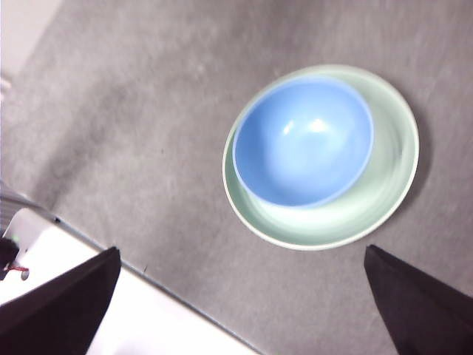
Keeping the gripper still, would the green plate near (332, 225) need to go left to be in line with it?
Yep.
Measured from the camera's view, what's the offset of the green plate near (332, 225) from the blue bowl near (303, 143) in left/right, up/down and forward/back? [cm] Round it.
Right 2 centimetres / down 8 centimetres / back 5 centimetres.
